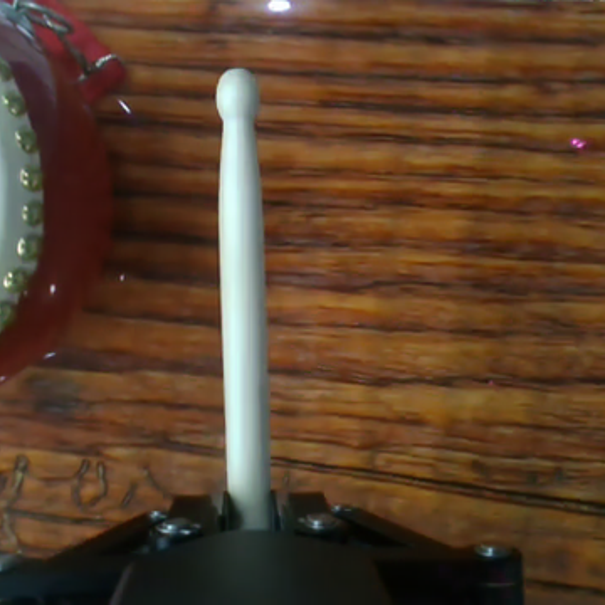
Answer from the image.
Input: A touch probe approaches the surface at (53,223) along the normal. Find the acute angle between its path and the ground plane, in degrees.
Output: 11
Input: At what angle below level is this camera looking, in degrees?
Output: 85
